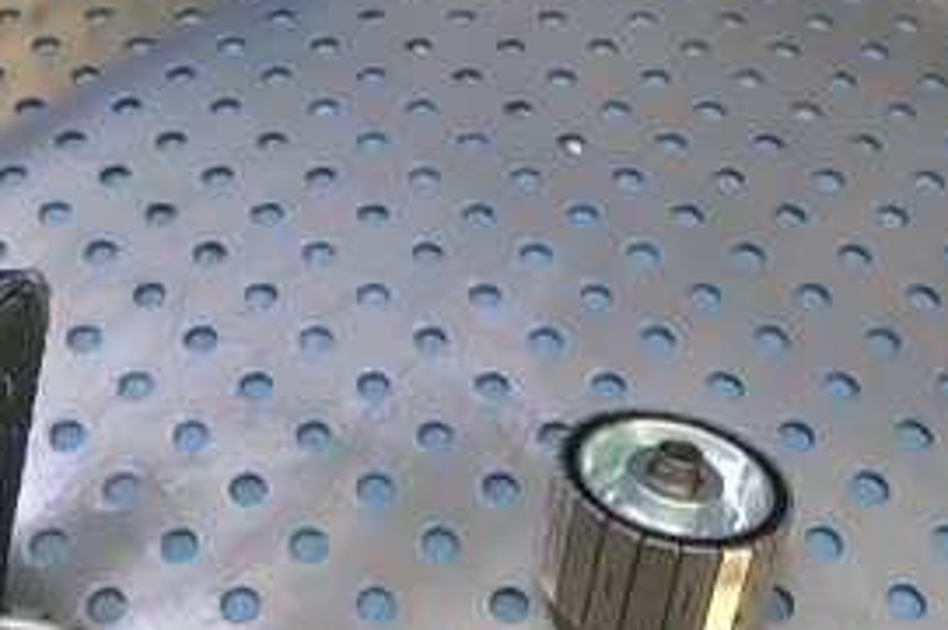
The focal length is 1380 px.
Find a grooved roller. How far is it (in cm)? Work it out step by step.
Location: (669, 512)
Edge pixels: (551, 512), (776, 565)
Size in pixels = sqrt((776 - 551)^2 + (565 - 512)^2) = 231 px
True size: about 3.3 cm
Depth = focal length * true size / size in pixels = 1380 * 3.3 / 231 = 19.7 cm
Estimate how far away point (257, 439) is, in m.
0.24
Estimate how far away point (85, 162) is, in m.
0.28
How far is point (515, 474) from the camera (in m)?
0.23
